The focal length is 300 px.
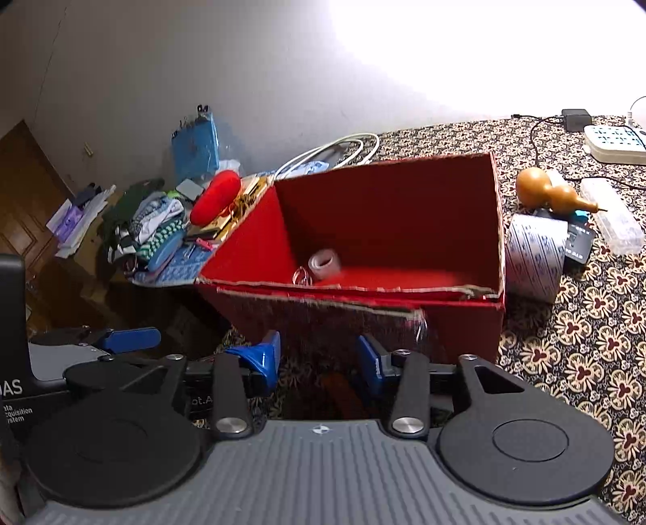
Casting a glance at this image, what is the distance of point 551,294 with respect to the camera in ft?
0.682

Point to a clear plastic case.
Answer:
[611,215]

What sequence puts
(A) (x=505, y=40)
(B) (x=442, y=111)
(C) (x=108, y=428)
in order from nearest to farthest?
(C) (x=108, y=428) → (A) (x=505, y=40) → (B) (x=442, y=111)

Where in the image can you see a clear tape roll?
(323, 262)

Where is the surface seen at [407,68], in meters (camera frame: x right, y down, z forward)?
(0.187, -0.424, 0.534)

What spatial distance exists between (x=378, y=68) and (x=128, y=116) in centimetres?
99.3

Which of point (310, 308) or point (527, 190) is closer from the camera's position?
point (310, 308)

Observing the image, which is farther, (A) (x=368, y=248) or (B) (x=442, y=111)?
(B) (x=442, y=111)

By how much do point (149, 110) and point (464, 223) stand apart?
3.605 feet

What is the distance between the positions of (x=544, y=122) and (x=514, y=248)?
0.468 meters

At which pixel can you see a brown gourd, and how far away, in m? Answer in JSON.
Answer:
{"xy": [549, 193], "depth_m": 0.277}

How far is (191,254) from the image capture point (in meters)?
0.665

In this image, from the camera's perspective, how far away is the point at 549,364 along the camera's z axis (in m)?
0.198

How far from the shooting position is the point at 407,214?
33.5 centimetres

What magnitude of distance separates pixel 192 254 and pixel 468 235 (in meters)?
0.587

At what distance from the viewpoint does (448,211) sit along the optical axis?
0.306 m

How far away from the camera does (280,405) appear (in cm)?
28.9

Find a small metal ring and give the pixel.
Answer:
[303,277]

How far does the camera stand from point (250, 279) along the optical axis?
1.163ft

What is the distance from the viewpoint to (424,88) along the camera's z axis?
0.554 metres

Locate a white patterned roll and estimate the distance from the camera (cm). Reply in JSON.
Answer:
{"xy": [533, 259], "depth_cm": 21.0}

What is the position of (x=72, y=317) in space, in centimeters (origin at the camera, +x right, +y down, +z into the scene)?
(-179.5, 39.1, 158.0)
